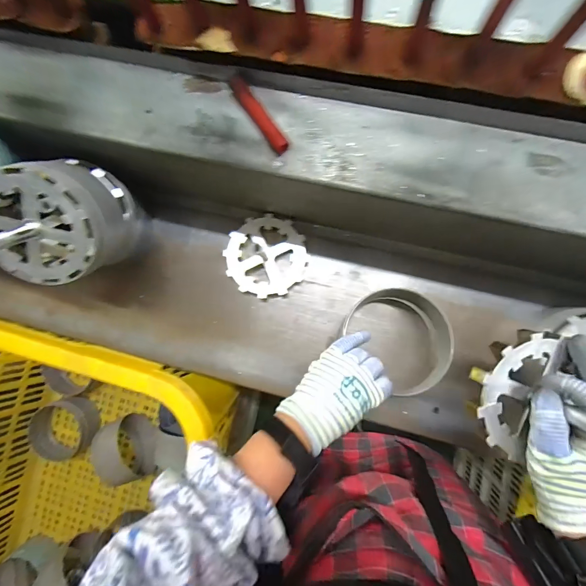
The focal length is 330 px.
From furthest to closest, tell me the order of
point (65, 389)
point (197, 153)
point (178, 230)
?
point (65, 389) > point (178, 230) > point (197, 153)

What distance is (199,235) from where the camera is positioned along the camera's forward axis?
0.530 meters

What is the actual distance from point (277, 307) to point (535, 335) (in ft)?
1.061

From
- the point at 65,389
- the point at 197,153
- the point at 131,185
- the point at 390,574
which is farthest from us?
the point at 65,389

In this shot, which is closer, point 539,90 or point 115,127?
point 539,90

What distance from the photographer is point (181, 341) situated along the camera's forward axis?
545 mm

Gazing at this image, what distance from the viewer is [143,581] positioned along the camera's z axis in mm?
239

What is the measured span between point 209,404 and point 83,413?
43.4 cm

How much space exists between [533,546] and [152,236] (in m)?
0.616

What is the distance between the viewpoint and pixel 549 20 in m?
0.296

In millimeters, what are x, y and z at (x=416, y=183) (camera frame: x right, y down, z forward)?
(119, -106, 316)

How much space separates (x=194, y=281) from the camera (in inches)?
21.30

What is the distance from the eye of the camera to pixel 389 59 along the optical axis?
299mm

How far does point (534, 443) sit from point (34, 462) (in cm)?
108.5

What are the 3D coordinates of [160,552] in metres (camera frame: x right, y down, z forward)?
(-0.100, 0.197, 0.248)

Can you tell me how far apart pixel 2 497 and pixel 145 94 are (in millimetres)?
997

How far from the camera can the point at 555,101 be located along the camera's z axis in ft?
0.936

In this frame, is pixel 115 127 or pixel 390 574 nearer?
pixel 390 574

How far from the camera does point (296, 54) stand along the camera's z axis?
312 millimetres

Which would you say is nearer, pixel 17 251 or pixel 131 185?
pixel 17 251

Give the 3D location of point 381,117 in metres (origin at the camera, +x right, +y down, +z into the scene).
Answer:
(0.088, -0.175, 0.325)

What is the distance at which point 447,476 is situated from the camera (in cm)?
48.6

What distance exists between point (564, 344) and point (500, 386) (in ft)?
0.245
